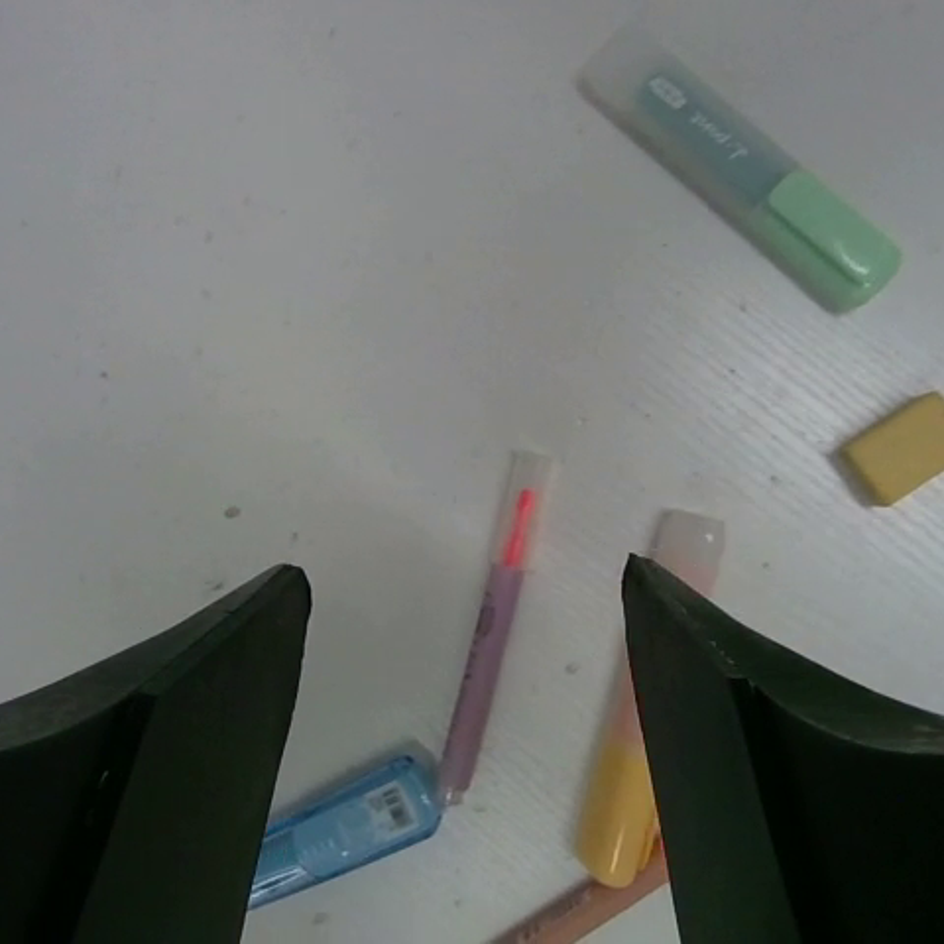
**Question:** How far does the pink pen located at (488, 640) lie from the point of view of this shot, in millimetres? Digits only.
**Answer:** 257

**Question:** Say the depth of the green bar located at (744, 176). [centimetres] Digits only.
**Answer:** 24

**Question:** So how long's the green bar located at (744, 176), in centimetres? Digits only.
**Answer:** 12

